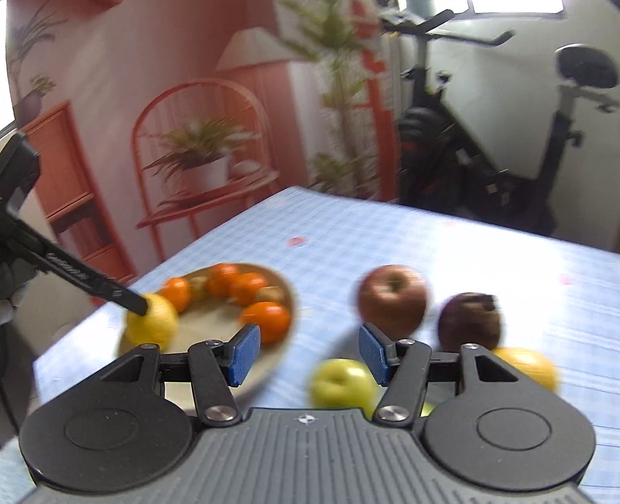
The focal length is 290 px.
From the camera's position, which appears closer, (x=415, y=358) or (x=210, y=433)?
(x=210, y=433)

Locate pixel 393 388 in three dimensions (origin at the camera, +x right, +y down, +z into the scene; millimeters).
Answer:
(21, 35, 68)

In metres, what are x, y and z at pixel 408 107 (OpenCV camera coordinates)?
(0.428, -0.623, 1.114)

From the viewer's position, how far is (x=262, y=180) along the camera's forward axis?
91.2 centimetres

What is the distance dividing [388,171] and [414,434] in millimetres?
1164

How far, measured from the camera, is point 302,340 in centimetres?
26.1

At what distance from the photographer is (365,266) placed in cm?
34.2

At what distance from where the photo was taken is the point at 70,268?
16.2cm

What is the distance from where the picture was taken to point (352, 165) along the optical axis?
103.2 cm

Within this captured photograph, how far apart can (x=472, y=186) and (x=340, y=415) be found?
1.119 meters

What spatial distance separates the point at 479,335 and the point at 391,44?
1.503 metres

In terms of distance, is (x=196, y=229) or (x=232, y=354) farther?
(x=196, y=229)

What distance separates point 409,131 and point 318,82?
443 millimetres

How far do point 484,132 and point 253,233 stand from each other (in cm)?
114.1

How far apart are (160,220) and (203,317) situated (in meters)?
0.631

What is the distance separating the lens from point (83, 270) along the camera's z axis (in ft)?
0.557

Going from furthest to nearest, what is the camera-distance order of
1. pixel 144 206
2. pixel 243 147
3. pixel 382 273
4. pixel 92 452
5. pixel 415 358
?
pixel 243 147 > pixel 144 206 > pixel 382 273 > pixel 415 358 > pixel 92 452

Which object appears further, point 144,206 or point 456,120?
point 456,120

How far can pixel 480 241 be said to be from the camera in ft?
1.126

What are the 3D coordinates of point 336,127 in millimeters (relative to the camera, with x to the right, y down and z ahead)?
(93, -428, 950)

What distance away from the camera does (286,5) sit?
68.6 cm

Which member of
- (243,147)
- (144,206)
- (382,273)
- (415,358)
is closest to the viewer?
(415,358)

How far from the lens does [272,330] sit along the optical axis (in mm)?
245
